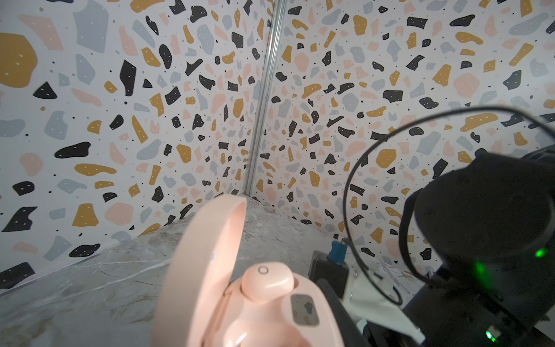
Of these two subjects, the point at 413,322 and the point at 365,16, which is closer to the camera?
the point at 413,322

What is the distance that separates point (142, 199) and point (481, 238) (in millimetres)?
589

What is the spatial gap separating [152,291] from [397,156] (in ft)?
2.44

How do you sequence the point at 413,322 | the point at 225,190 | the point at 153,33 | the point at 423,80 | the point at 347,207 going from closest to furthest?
the point at 413,322 → the point at 153,33 → the point at 423,80 → the point at 347,207 → the point at 225,190

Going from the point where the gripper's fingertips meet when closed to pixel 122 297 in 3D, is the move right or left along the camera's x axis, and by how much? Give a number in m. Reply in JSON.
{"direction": "left", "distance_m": 0.268}

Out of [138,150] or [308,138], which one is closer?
[138,150]

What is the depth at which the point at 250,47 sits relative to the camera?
0.64 metres

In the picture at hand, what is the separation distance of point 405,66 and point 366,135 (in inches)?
8.29

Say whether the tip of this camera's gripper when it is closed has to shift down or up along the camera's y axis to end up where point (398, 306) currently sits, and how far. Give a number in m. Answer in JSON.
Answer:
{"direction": "down", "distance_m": 0.058}

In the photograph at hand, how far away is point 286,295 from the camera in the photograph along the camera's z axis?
7.6 cm

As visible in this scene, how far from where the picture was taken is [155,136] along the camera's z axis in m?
0.47

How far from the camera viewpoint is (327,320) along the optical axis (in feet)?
0.21

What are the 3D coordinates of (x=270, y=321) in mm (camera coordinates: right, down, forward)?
(-1, 44, 65)

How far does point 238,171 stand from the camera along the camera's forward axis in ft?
2.67

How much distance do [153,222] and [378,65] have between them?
0.81 meters

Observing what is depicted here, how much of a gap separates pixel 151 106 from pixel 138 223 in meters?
0.28

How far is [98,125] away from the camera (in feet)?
1.20

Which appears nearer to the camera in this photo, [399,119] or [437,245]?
[437,245]

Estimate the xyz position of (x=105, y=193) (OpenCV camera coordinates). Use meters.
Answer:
(-0.359, 0.020, 0.414)

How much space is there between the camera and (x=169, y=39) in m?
0.42

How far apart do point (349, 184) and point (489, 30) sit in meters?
0.51

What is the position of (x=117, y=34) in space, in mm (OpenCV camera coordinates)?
(-279, -248, 346)

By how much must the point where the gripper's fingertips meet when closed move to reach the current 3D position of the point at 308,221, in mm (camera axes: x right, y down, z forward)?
(145, 102, 722)

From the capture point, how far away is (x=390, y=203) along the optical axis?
66.7cm

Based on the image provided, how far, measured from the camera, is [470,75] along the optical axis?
53.2cm

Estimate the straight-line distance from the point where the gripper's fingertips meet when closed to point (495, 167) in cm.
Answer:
15.0

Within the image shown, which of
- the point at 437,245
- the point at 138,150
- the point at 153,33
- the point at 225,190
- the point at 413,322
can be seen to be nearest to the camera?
the point at 437,245
